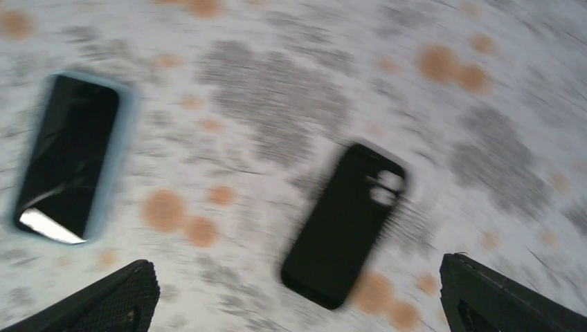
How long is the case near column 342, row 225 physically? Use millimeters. ~162 mm.
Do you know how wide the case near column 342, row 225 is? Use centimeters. ~7.0 cm.
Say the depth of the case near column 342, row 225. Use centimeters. ~28.7 cm.
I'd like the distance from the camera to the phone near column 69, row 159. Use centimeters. ~26.2 cm.
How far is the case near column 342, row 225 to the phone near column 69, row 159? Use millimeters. ~256 mm.
